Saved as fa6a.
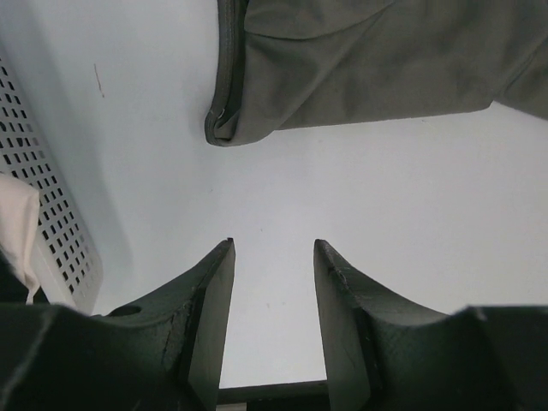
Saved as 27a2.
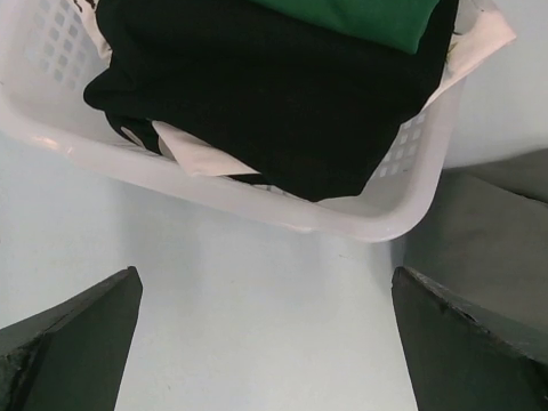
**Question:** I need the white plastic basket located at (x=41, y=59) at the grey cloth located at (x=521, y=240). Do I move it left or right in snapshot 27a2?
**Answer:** right

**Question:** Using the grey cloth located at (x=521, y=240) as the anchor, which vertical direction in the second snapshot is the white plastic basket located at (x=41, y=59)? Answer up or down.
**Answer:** up

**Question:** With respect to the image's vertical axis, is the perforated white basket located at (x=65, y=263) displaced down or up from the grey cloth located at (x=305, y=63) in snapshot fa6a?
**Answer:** down

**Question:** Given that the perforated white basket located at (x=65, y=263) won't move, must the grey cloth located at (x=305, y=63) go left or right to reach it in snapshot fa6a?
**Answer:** left

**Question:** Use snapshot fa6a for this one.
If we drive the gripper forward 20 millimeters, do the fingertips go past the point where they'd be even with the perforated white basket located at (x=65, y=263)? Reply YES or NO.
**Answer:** NO

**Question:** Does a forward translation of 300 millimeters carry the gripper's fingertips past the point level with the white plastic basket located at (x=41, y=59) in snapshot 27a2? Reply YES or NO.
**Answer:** YES

